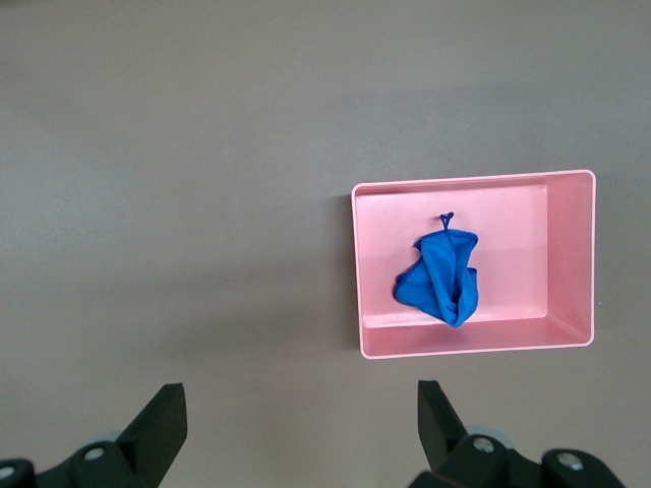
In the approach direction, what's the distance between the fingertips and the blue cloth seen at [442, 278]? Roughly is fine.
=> 0.41m
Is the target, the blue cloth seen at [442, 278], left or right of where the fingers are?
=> right
